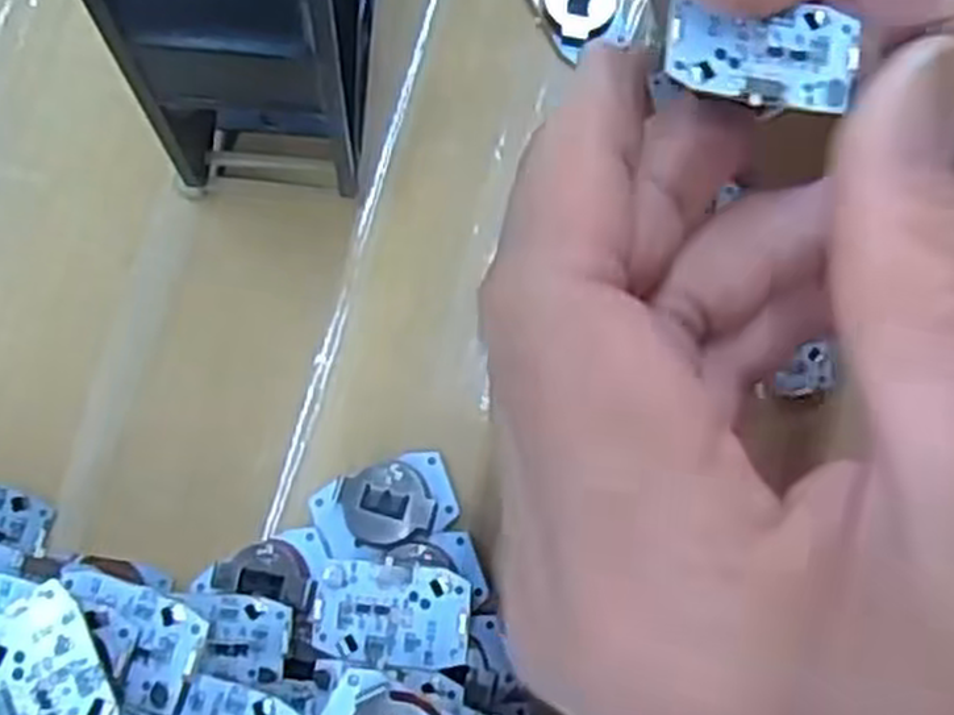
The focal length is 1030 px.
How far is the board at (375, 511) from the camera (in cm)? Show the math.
Opposite edges: (315, 529), (452, 482)
Physical size ≈ 3.1 cm
Apparent size = √((452 - 315)² + (529 - 482)²) = 145 px
Depth = focal length · physical size / apparent size = 1030 · 3.1 / 145 = 22.0 cm
